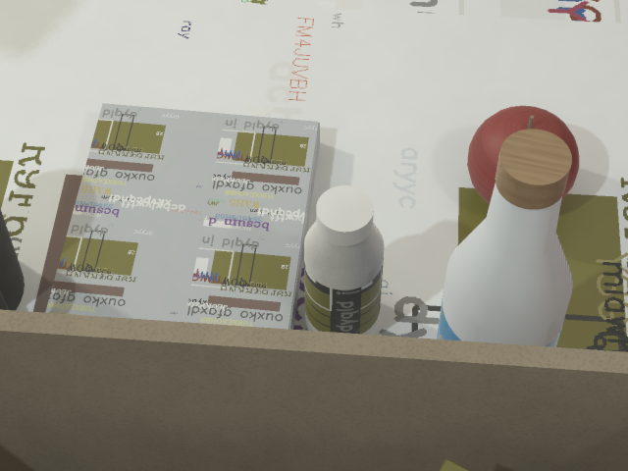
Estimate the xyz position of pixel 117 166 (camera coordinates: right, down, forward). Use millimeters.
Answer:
(-122, -43, 803)

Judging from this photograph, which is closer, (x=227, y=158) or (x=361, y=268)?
(x=361, y=268)

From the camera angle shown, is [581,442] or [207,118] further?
[207,118]

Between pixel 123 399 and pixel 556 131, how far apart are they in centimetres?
31.6

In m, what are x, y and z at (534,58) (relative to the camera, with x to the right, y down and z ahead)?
(0.150, -0.121, 0.882)

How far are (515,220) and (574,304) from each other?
23.1 centimetres

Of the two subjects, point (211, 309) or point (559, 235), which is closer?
point (211, 309)

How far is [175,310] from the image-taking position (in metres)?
0.743

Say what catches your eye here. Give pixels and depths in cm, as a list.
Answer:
- bottle (343, 264): 68.3 cm

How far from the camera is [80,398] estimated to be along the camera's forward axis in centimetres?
61.0

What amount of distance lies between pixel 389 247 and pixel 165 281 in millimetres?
140

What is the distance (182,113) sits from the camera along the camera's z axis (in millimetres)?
828

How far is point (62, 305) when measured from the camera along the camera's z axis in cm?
74.5

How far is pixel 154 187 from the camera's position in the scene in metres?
0.794

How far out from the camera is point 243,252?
0.766 meters

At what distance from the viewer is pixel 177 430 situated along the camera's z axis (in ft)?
2.062

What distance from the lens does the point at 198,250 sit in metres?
0.767

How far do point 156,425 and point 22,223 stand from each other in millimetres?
230
